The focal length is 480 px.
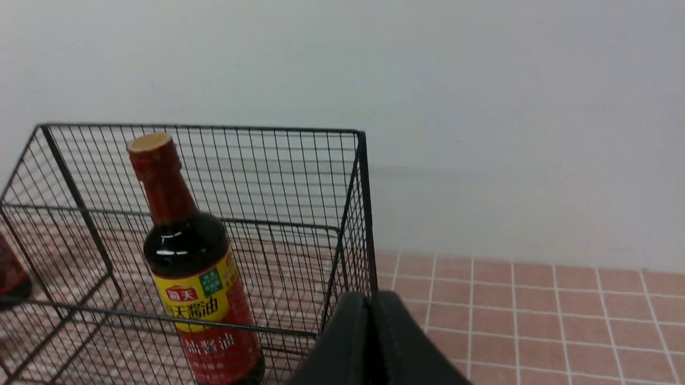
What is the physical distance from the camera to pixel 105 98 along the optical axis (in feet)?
2.172

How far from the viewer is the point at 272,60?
56.9cm

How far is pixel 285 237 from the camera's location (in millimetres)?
719

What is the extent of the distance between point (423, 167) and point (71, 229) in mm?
575

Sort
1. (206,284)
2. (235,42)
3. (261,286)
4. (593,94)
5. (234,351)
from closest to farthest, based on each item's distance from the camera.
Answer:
(206,284), (234,351), (593,94), (235,42), (261,286)

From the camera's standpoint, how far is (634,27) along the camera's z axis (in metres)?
0.459

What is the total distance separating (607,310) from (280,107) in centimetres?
45.7

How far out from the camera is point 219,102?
622mm

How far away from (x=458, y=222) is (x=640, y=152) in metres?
0.221

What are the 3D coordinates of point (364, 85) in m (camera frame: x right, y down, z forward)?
(0.014, -0.134, 0.560)

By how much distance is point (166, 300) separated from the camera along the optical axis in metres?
0.395

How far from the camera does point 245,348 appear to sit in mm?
438

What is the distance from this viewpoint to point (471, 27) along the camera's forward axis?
0.495 metres

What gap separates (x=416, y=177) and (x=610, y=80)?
23.6cm

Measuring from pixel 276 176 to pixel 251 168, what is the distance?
0.036m

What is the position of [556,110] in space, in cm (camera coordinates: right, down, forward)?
(21.9, -9.7, 52.5)

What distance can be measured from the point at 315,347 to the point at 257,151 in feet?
1.914

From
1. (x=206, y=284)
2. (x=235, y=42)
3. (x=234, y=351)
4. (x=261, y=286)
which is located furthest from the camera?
(x=261, y=286)

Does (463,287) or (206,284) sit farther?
(463,287)

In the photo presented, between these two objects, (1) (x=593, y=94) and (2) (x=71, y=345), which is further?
(2) (x=71, y=345)

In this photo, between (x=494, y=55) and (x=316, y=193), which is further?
(x=316, y=193)

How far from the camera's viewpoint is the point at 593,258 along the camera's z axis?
621mm

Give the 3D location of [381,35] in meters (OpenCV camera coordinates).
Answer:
(0.031, -0.178, 0.521)
